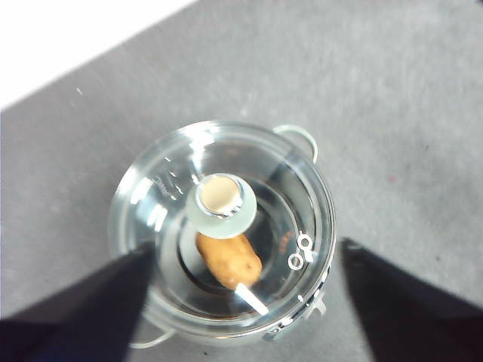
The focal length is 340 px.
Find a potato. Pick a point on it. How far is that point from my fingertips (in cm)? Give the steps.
Where the fingertips would meet: pixel (249, 263), depth ≈ 12.3 cm
Potato: pixel (228, 260), depth ≈ 39.5 cm
Ahead = object depth − fingertip depth = 39.5 − 12.3 = 27.2 cm
Right of the fingertips ≈ -2.3 cm
Down from the fingertips ≈ 6.2 cm
Straight-line distance = √(ahead² + right² + down²) = √(27.2² + (-2.3)² + 6.2²) = 28.0 cm
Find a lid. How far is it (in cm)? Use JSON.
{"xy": [226, 226], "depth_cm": 33.0}
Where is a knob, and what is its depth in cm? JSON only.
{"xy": [219, 204], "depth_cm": 32.2}
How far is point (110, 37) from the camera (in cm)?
67.0
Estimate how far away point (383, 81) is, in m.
0.649
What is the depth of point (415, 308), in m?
0.083
